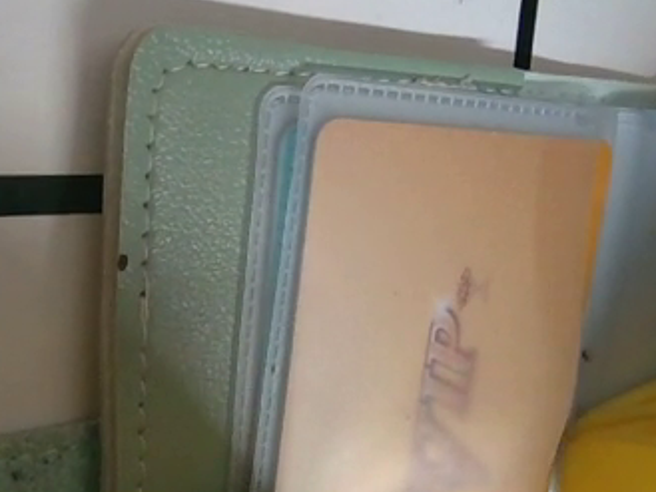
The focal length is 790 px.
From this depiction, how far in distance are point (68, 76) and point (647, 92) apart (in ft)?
0.328

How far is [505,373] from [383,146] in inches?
1.66

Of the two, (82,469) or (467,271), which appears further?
(467,271)

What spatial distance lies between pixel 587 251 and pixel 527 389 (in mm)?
24

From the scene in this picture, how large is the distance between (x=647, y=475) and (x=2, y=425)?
3.47 inches

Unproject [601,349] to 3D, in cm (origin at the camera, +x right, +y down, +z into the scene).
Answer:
(4.6, 1.8, 13.7)

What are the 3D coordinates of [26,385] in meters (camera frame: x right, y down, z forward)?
(-0.031, 0.014, 0.077)

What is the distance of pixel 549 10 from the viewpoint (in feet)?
0.390

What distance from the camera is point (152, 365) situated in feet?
0.271

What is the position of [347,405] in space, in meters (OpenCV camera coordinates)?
(0.002, 0.020, 0.100)

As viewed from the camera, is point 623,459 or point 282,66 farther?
point 623,459

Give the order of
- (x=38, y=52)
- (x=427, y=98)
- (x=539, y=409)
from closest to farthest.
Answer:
(x=38, y=52)
(x=427, y=98)
(x=539, y=409)

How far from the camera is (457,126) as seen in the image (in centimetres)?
10.5

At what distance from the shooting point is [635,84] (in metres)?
0.134

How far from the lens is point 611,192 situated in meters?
0.131

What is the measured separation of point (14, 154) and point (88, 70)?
11mm

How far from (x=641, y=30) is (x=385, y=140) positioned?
62 mm

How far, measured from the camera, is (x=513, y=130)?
0.366 ft

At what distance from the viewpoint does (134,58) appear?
0.075 meters

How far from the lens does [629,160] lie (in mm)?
133

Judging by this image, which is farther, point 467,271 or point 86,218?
point 467,271

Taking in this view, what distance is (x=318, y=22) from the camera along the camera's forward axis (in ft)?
0.303

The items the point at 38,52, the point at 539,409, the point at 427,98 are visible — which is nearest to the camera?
the point at 38,52
